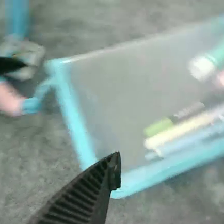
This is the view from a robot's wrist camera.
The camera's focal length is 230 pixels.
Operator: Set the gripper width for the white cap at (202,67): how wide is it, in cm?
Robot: My estimate is 2.4 centimetres.
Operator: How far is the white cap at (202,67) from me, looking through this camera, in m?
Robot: 0.228 metres or so.
